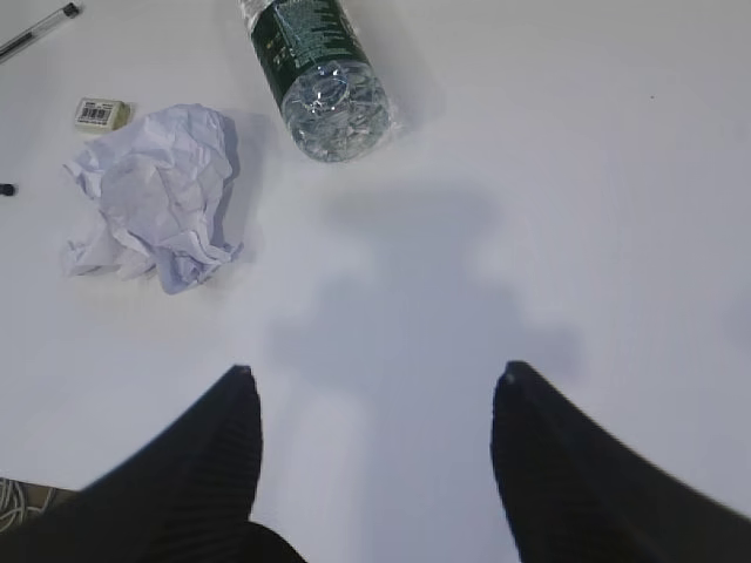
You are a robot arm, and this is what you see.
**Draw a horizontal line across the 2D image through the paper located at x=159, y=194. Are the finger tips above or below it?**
Below.

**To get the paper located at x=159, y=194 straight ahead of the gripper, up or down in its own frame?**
Down.

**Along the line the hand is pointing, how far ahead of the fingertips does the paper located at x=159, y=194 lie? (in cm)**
20.8 cm.

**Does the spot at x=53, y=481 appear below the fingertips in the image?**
Yes.

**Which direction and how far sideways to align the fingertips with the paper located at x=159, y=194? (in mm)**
Left by 113 mm.

